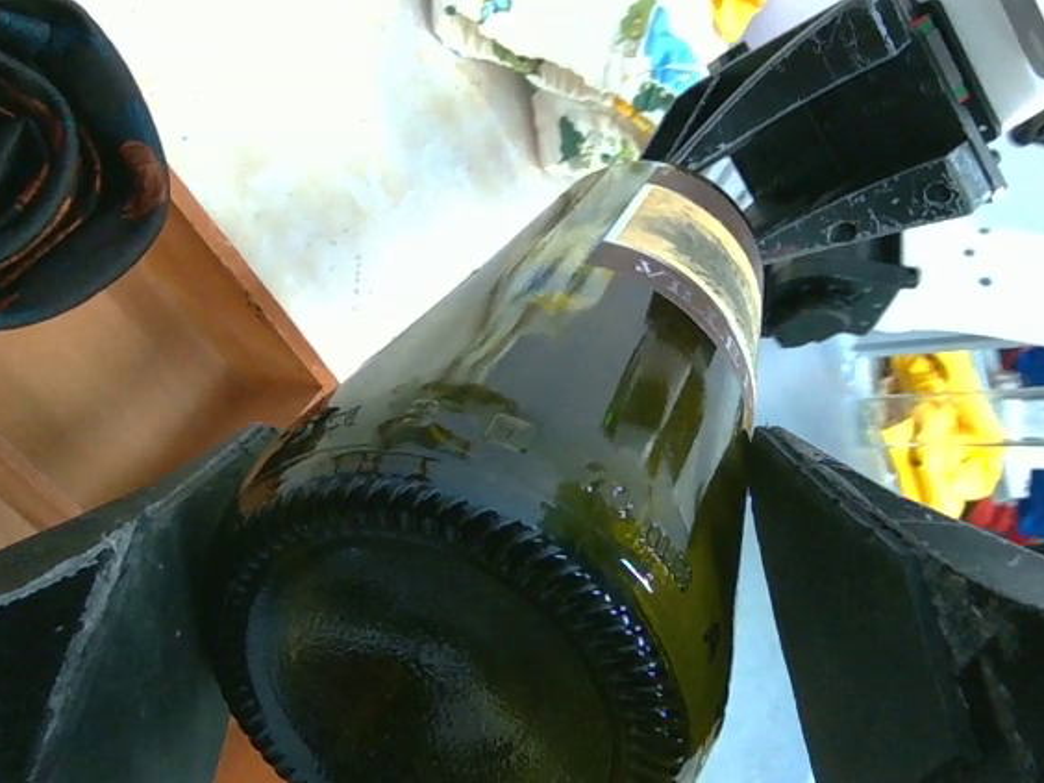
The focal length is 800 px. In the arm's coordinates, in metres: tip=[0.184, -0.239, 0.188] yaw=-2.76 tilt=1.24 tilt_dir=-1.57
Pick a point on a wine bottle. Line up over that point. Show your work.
Wine bottle: at (474, 569)
Going straight down, the gripper lands at: (512, 442)
Offset right in the image: about -0.047 m
Offset up in the image: about -0.018 m
Image right, in the arm's axes = (cos(yaw), sin(yaw)) = (cos(-2.76), sin(-2.76)) = (-0.928, -0.372)
Image up, in the arm's axes = (-sin(yaw), cos(yaw)) = (0.372, -0.928)
Move = offset right * image right + offset up * image up = -0.047 * (-0.928, -0.372) + (-0.018) * (0.372, -0.928) = (0.037, 0.034) m
Goal = tip + move = (0.184, -0.239) + (0.037, 0.034) = (0.221, -0.205) m
Length of the move = sqrt(0.037^2 + 0.034^2) = 0.050 m
Already lined up (within 0.02 m)? 0.050 >= 0.02, so no
